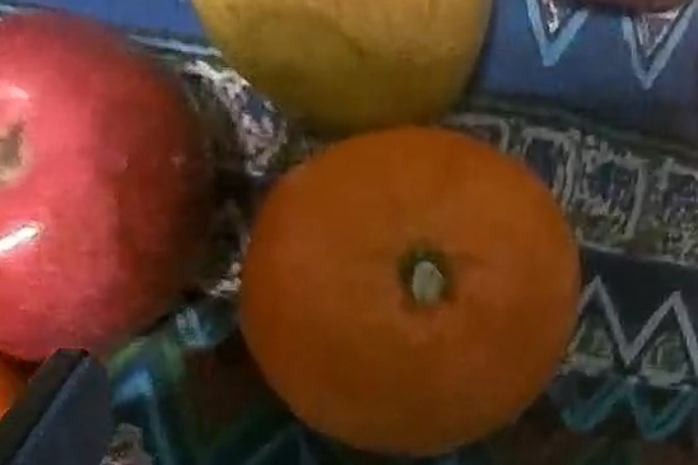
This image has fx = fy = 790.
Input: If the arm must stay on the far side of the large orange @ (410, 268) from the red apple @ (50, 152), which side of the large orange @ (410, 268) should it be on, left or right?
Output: right
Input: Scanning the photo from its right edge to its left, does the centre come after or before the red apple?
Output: before
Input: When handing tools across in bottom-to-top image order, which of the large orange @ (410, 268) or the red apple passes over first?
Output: the large orange
